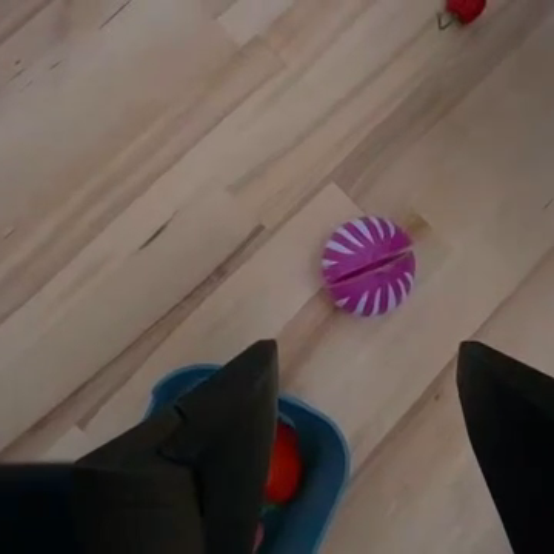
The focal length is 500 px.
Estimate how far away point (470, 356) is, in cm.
10.2
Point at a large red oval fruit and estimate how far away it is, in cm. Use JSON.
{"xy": [283, 460], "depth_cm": 26.5}
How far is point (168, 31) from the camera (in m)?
0.30
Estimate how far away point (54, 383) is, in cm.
27.8
